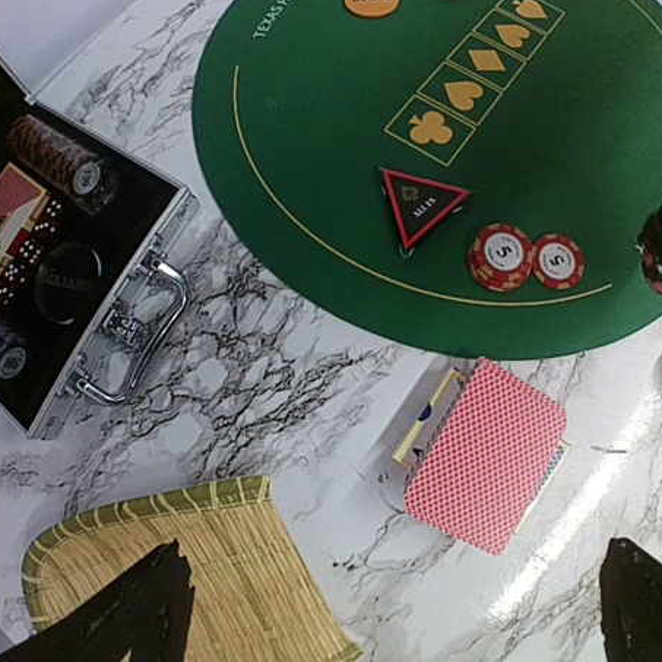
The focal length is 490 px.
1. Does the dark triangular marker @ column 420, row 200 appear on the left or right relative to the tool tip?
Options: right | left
right
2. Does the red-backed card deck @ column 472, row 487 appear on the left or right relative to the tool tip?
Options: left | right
right
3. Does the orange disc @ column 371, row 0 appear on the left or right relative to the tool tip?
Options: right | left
left
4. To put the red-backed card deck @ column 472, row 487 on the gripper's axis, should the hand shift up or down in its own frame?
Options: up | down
down
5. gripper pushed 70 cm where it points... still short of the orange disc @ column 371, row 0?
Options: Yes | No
No
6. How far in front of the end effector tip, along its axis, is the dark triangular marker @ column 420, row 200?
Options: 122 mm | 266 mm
266 mm
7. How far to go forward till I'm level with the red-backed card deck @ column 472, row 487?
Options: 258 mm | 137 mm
137 mm
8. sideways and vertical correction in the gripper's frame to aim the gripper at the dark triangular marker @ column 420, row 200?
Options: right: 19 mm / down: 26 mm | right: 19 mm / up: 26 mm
right: 19 mm / up: 26 mm
